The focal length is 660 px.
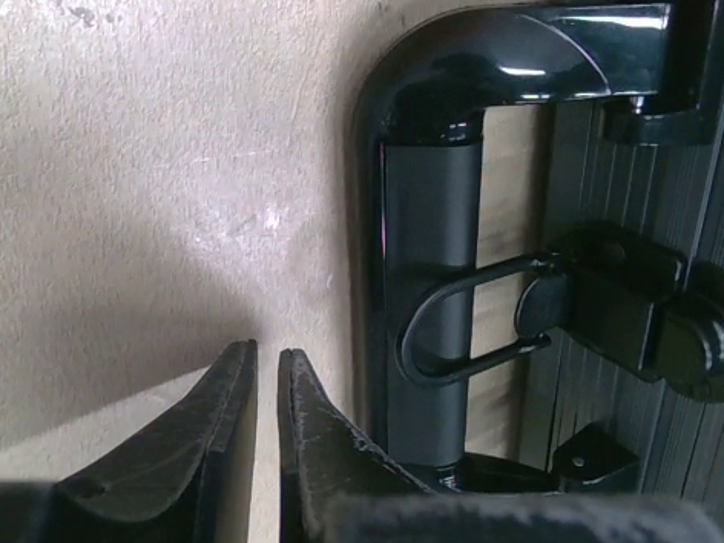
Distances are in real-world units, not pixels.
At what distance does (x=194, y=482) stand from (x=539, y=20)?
0.336ft

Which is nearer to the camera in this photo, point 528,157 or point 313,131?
point 313,131

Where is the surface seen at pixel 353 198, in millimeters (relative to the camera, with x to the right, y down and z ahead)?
(-2, -17, 157)

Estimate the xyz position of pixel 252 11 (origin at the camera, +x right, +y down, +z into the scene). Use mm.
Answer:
(-21, -51, 126)

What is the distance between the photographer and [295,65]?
0.135 m

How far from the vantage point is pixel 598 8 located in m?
0.125

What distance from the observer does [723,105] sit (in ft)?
0.439

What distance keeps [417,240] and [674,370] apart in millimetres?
62

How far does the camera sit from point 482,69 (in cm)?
12.9

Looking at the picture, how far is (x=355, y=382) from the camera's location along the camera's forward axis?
180 millimetres

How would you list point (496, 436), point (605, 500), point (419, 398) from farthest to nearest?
point (496, 436) → point (419, 398) → point (605, 500)

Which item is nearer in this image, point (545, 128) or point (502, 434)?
point (545, 128)

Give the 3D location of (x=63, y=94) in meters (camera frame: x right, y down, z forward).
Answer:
(-0.053, -0.031, 0.112)

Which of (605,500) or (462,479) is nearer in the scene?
(605,500)

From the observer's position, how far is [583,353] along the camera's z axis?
184 mm

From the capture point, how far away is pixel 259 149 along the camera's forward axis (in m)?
0.138

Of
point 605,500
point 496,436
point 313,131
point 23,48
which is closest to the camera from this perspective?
point 605,500

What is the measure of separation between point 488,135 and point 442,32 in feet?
0.162

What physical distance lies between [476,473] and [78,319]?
0.366 feet

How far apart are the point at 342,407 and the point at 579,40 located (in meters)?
0.108

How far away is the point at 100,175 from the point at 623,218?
0.117 meters

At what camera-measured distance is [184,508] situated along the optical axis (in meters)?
0.066

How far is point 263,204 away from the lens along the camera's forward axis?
14.4cm
